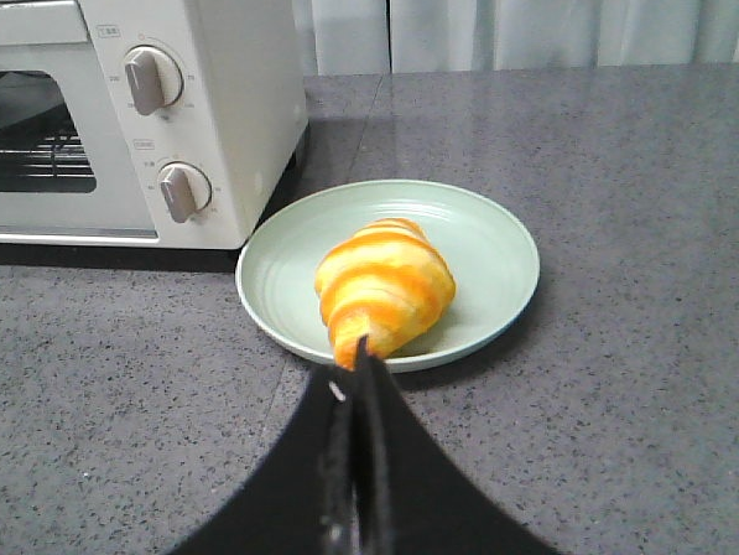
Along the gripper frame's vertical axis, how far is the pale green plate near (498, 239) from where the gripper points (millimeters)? down 76 mm
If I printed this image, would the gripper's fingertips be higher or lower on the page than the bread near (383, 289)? lower
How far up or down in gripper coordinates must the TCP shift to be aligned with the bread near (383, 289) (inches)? down 2.6 in
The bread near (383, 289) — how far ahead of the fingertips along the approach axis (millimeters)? 200 mm
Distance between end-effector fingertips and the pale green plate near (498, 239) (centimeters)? 32.8 cm
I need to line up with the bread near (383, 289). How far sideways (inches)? right 0.8 in
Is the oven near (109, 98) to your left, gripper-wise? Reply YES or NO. YES
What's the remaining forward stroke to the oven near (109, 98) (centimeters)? 27.9 cm
